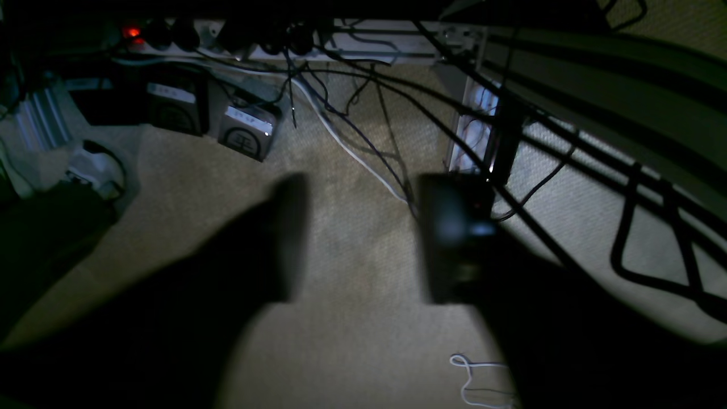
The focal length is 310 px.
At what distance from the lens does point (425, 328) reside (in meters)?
0.47

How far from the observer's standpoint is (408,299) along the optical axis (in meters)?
0.44

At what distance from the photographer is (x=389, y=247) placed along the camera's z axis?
1.314 ft

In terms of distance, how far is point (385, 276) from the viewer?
0.42 m

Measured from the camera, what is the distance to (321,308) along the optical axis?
1.485ft

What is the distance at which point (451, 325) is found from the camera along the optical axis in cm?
46.1

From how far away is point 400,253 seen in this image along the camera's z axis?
40.4 cm
